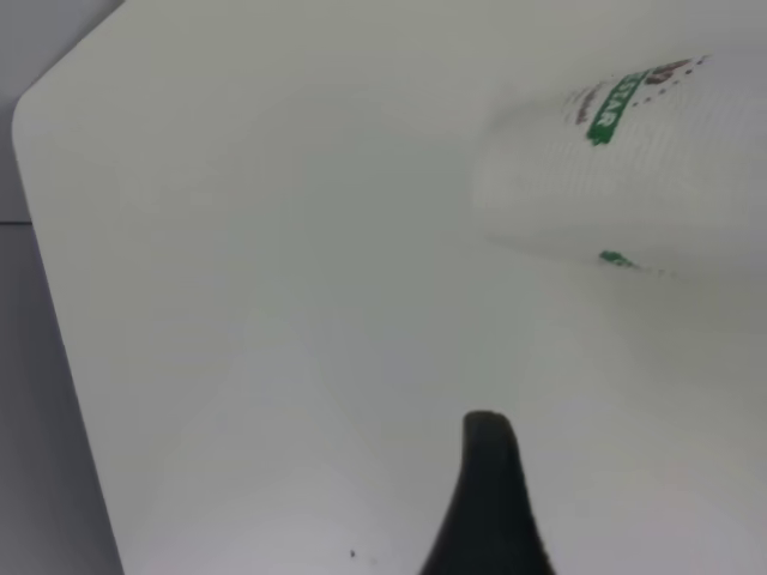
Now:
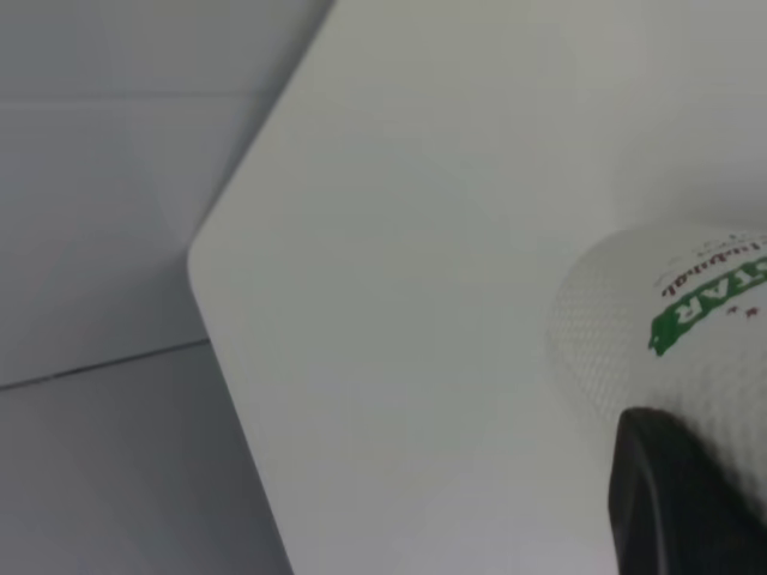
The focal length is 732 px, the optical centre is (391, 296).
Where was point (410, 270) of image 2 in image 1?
[271, 137]
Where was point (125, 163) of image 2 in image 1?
out of view
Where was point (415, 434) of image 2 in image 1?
[251, 282]
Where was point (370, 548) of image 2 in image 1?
[185, 393]
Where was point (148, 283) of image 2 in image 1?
out of view
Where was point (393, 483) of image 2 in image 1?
[220, 329]
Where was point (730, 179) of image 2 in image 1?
[537, 73]
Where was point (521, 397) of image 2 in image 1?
[357, 241]
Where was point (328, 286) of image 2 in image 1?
[182, 152]
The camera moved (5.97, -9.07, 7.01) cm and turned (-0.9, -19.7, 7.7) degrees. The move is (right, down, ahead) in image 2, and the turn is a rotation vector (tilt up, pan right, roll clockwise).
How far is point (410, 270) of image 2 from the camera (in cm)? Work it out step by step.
In image 1: (271, 137)
Lens distortion: small
Without the rotation = (271, 137) rotated by (0.9, 19.7, -7.7) degrees = (503, 126)
Shift in y = 126 - 270 = -144 px
Pixels from centre = 126 - 296 = -170 px
Depth = (focal length * move down - pixels from centre * move ahead) / shift = (732 * (-9.07) - (-170) * 7.01) / (-144) = (-6639.24 - (-1191.7)) / (-144) = -5447.54 / (-144) = 37.8 cm
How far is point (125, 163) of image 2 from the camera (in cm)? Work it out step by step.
In image 1: out of view, so can't triangulate
Estimated depth: about 49.0 cm
